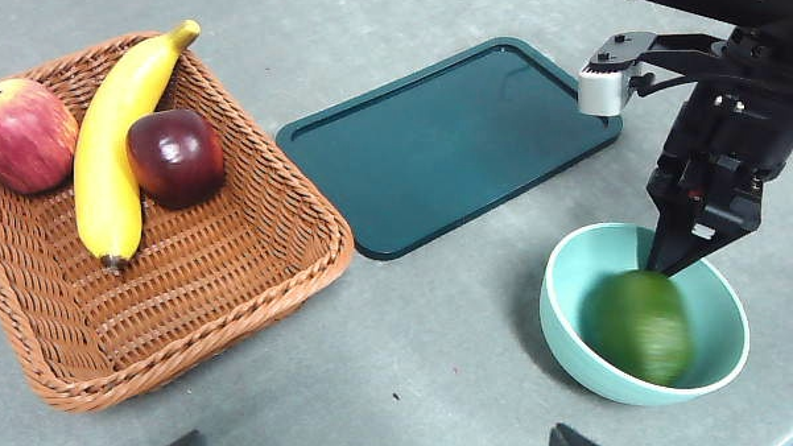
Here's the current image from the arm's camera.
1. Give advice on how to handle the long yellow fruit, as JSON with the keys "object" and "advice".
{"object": "banana", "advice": "Grip it gently around the middle and avoid squeezing, since a real one bruises easily."}
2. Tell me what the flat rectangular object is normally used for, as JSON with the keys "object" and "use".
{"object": "tray", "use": "carrying or serving food and other small items"}
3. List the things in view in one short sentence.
A wicker basket holding a banana and two reddish round fruits, a dark teal tray, a light turquoise bowl with a green fruit in it, and part of a black robot arm are on a grey surface.
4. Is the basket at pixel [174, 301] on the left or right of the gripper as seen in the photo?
left
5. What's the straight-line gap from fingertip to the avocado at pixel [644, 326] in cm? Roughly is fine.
~28 cm
